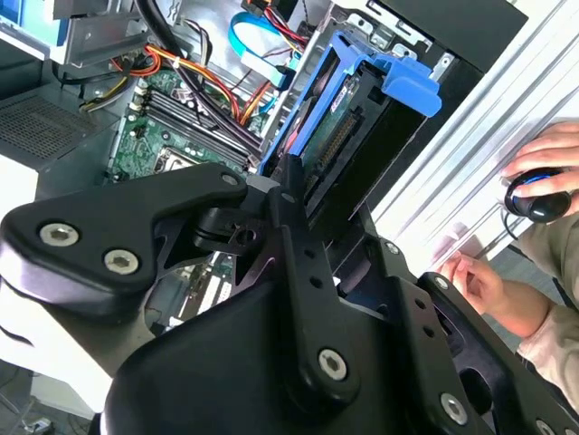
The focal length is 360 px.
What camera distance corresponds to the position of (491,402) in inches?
3.61

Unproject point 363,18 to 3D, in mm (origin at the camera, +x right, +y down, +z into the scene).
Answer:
(47, -124, 223)

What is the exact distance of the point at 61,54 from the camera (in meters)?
0.25

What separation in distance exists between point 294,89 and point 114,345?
0.753ft

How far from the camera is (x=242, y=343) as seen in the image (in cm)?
6.9

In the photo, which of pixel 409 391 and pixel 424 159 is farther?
pixel 424 159

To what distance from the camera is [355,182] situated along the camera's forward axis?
5.07 inches

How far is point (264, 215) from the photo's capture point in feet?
0.38

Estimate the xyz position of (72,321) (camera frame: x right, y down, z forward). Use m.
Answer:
(-0.040, 0.020, 0.066)

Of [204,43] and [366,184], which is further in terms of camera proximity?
[204,43]

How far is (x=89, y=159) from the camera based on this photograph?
403 mm

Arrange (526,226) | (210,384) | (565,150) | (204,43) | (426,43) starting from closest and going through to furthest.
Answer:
1. (210,384)
2. (426,43)
3. (204,43)
4. (565,150)
5. (526,226)

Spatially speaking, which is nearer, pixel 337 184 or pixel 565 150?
pixel 337 184

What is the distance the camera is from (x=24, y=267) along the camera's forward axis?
0.202ft

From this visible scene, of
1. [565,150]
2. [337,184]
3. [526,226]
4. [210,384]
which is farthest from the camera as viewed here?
[526,226]

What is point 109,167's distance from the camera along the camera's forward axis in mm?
470

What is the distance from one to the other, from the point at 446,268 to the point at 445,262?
1.2 cm

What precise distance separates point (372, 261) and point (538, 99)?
1.286ft

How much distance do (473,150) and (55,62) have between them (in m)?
0.50

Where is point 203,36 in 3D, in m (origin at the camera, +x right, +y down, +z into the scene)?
(-0.080, -0.168, 0.335)

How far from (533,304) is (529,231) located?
0.629 feet

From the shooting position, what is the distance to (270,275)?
0.299ft

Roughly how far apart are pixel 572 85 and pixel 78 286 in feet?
1.61
